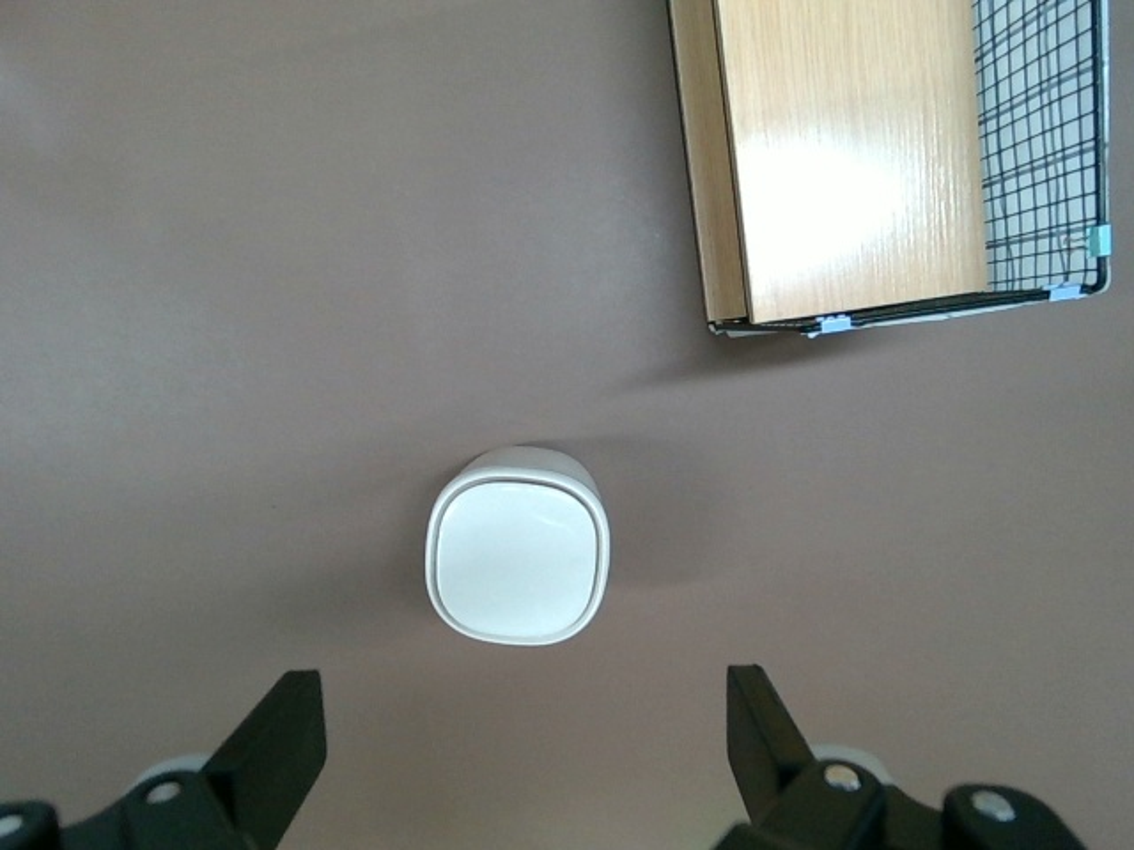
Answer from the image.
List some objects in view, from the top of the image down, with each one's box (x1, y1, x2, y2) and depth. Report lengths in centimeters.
1. light wooden box: [670, 0, 1068, 333]; 51.0 cm
2. black wire basket: [716, 0, 1111, 336]; 46.5 cm
3. white plastic container: [425, 446, 610, 646]; 50.1 cm

